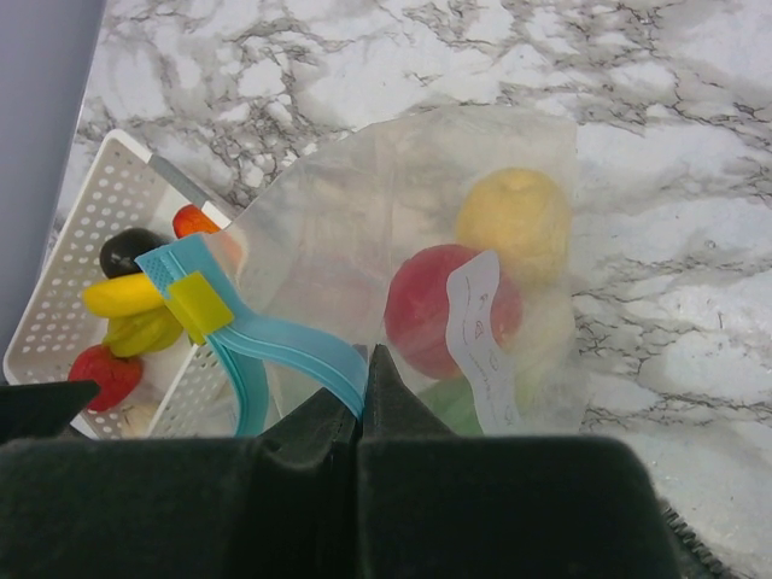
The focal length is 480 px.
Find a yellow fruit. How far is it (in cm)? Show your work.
Pixel: (515, 211)
Edges: (472, 188), (566, 251)
Apparent size = √((566 - 472)² + (251 - 188)²) = 113 px
Actual size ≈ 8.8 cm
Depth = focal length · actual size / apparent size = 480 · 8.8 / 113 = 37.4 cm
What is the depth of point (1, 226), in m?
0.60
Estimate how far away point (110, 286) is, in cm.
45.4
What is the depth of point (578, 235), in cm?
35.5
